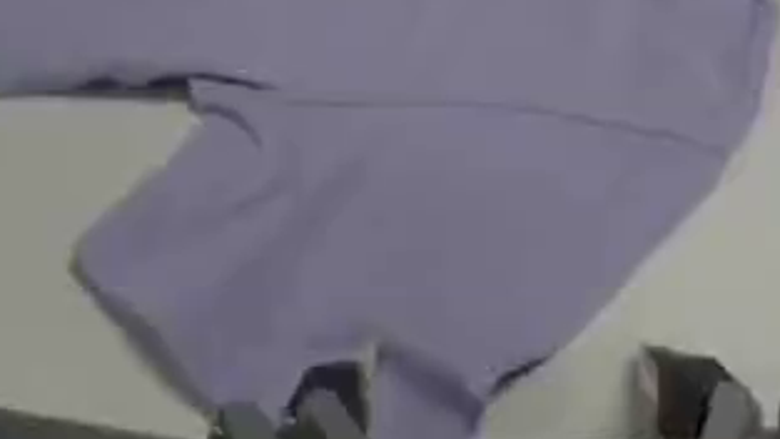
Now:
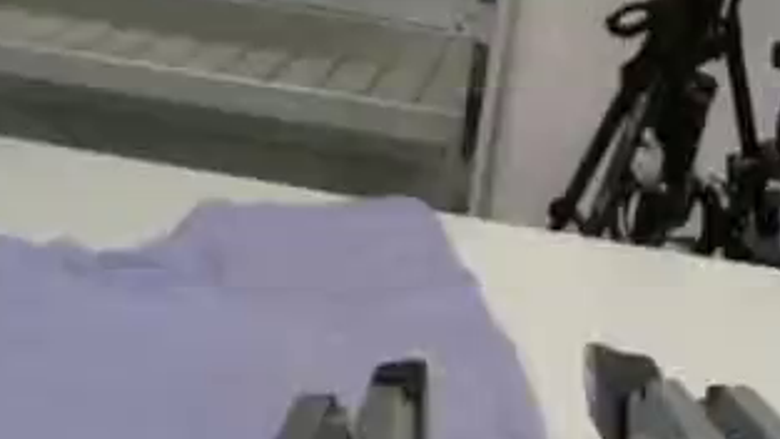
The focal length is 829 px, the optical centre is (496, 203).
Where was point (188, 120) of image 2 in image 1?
out of view
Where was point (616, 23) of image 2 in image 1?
out of view
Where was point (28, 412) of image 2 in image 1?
out of view
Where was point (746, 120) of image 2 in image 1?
out of view
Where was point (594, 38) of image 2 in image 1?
out of view
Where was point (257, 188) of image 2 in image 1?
out of view
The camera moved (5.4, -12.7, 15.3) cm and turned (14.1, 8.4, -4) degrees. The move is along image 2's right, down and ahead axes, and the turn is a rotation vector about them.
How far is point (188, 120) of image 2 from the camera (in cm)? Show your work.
Match in image 1: out of view, so can't triangulate
Estimated depth: about 130.0 cm
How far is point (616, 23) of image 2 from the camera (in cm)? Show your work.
Match in image 1: out of view, so can't triangulate
Estimated depth: about 119.0 cm
